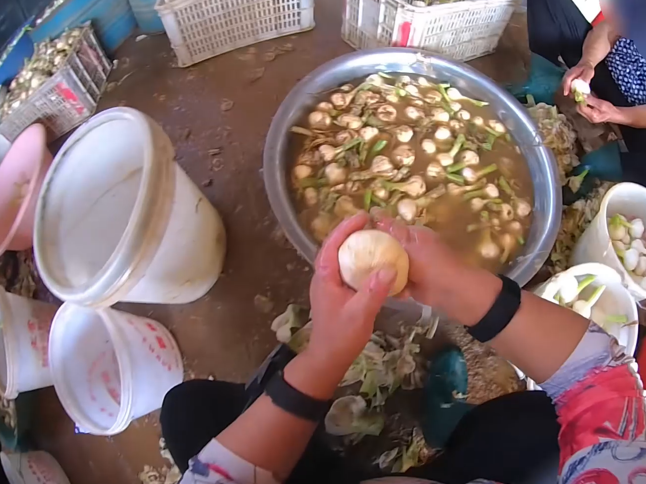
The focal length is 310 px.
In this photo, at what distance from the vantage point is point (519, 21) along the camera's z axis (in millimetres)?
940

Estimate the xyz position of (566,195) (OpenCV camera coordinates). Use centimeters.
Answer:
(67.7, -13.9, 65.4)

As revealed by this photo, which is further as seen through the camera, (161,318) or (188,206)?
(161,318)

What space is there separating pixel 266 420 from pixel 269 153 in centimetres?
49.8

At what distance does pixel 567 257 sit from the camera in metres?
0.623

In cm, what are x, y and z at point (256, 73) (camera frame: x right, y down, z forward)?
(-24.1, -53.7, 87.1)

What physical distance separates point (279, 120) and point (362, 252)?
48.3 centimetres

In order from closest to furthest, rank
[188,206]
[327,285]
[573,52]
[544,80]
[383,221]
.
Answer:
[327,285]
[383,221]
[188,206]
[573,52]
[544,80]

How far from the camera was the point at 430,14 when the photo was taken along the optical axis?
57.7 centimetres

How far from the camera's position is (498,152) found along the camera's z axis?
2.095 feet

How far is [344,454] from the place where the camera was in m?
0.568

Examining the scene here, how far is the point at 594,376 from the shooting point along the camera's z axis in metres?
0.177

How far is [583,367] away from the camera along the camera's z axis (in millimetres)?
187

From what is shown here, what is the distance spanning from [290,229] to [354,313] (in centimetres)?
31.9

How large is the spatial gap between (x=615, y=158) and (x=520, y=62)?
541 mm

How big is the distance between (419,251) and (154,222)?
0.330 metres

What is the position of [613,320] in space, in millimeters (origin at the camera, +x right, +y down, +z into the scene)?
(593, 171, 404)

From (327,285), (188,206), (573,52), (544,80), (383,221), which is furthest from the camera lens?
(544,80)

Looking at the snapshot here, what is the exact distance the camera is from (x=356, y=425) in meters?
0.579

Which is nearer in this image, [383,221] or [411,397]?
[383,221]

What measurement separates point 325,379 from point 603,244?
57.4 centimetres

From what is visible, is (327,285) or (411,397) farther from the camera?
(411,397)

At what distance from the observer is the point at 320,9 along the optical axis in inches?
37.42
